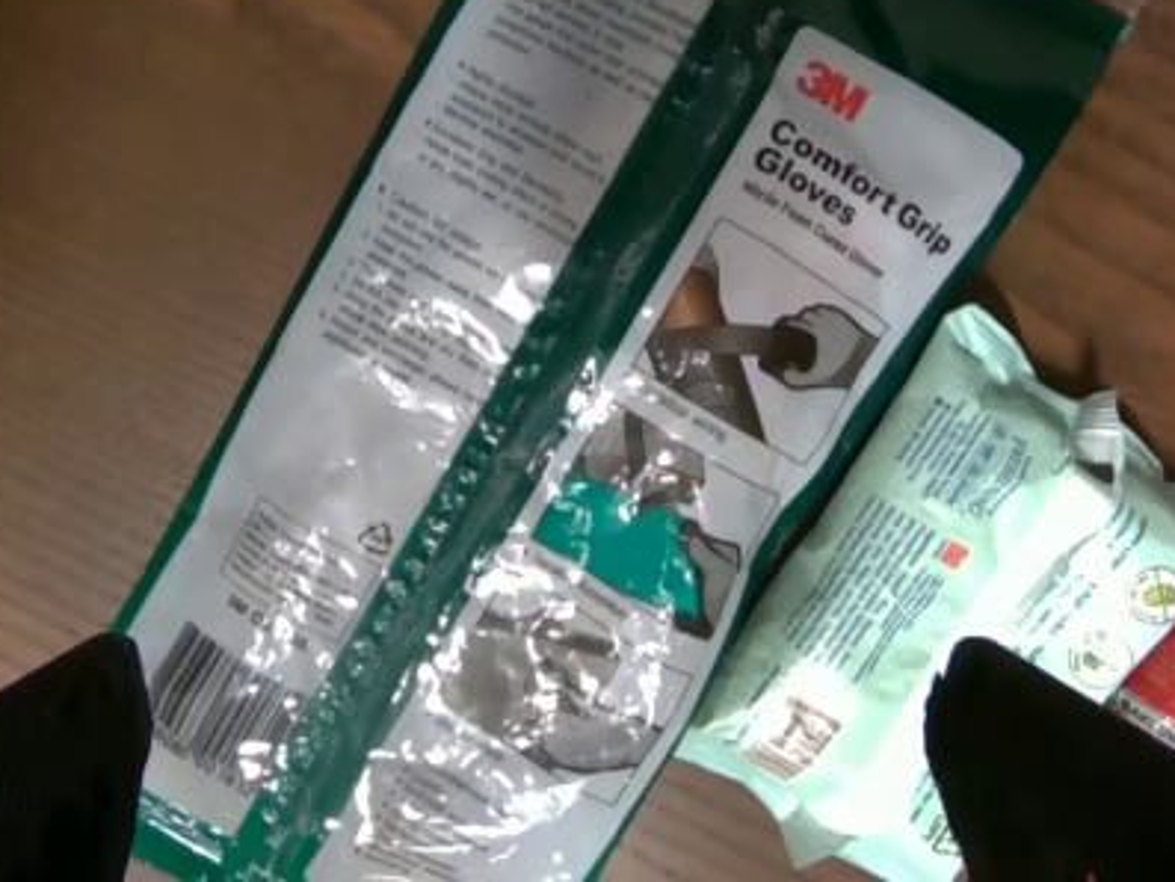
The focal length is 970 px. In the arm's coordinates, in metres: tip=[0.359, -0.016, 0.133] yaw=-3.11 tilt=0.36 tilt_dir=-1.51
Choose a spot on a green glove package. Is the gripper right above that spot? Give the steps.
Green glove package: at (756, 69)
Where the gripper would land: (532, 442)
Gap right in the image ≈ 0.049 m
Gap up in the image ≈ 0.084 m
Image right, in the arm's axes = (cos(yaw), sin(yaw)) = (cos(-3.11), sin(-3.11)) = (-1.000, -0.032)
Image up, in the arm's axes = (-sin(yaw), cos(yaw)) = (0.032, -1.000)
Move = gap right × image right + gap up × image up = 0.049 × (-1.000, -0.032) + 0.084 × (0.032, -1.000) = (-0.046, -0.086) m
New position = tip + move = (0.359, -0.016) + (-0.046, -0.086) = (0.313, -0.102) m
Length of the move = √((-0.046)² + (-0.086)²) = 0.098 m
Lined up (within 0.02 m)? 0.098 ≥ 0.02, so no
